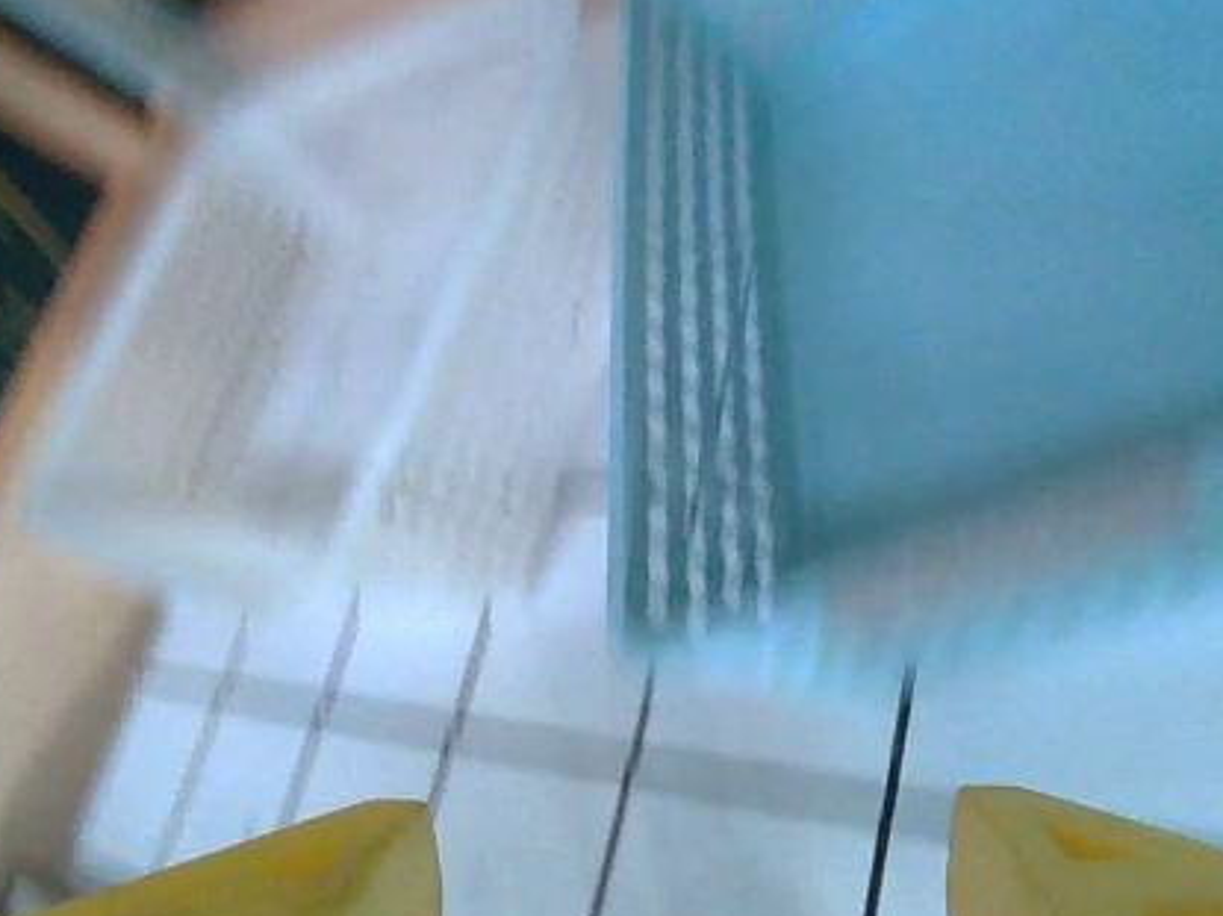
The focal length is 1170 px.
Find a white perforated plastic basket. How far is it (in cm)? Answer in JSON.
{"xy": [346, 363], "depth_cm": 63.9}
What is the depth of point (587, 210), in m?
0.458
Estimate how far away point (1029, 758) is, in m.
0.294
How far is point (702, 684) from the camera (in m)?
0.378
